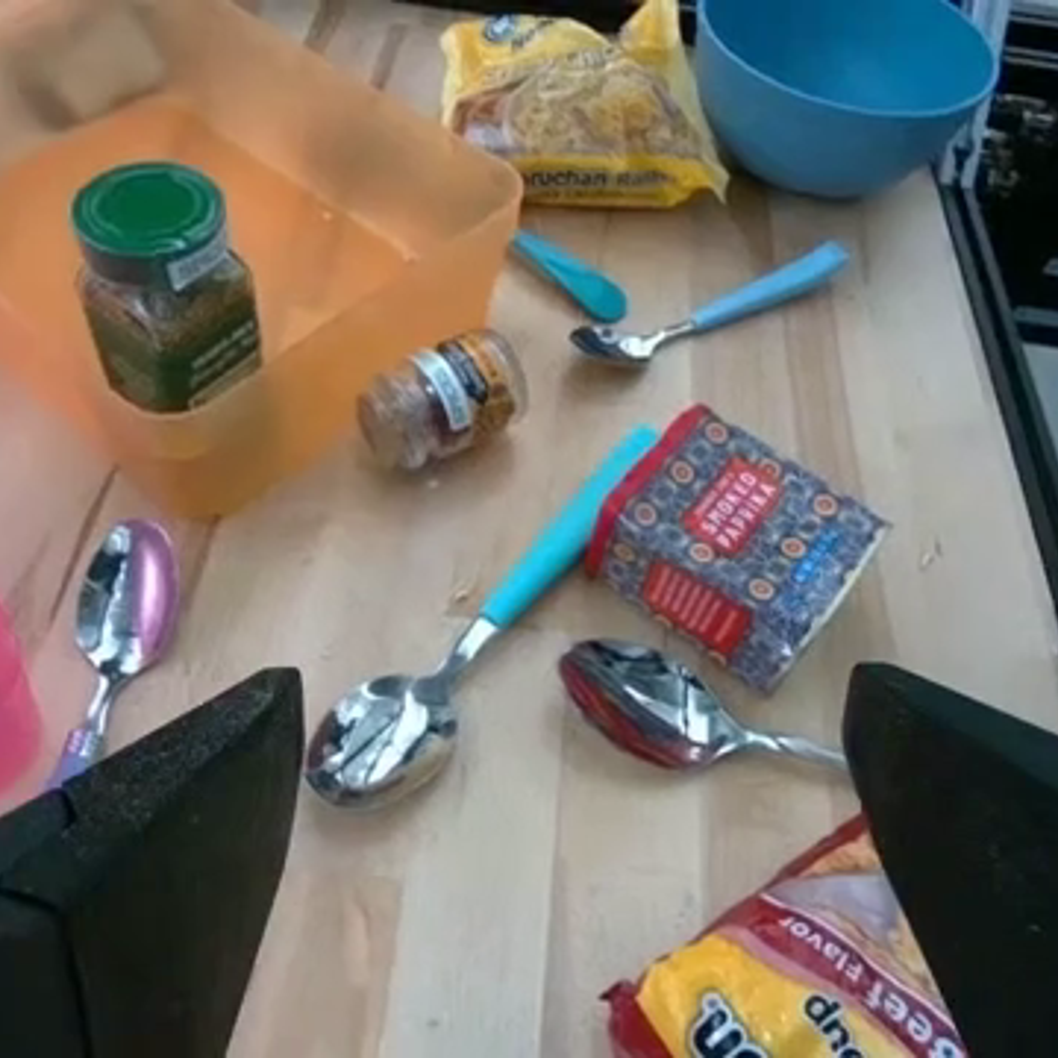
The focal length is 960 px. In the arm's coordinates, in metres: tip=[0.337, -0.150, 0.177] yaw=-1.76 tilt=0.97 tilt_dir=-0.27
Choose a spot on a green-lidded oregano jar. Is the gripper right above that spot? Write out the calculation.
Green-lidded oregano jar: at (168, 295)
Going straight down, the gripper lands at: (452, 1000)
Error right in the picture ≈ -0.097 m
Error up in the picture ≈ 0.175 m
Picture right, in the arm's axes = (cos(yaw), sin(yaw)) = (cos(-1.76), sin(-1.76)) = (-0.188, -0.982)
Picture up, in the arm's axes = (-sin(yaw), cos(yaw)) = (0.982, -0.188)
Move = error right · picture right + error up · picture up = -0.097 · (-0.188, -0.982) + 0.175 · (0.982, -0.188) = (0.190, 0.062) m
Goal = tip + move = (0.337, -0.150) + (0.190, 0.062) = (0.527, -0.088) m
Distance to move = √(0.190² + 0.062²) = 0.200 m
Lined up (within 0.02 m)? 0.200 ≥ 0.02, so no
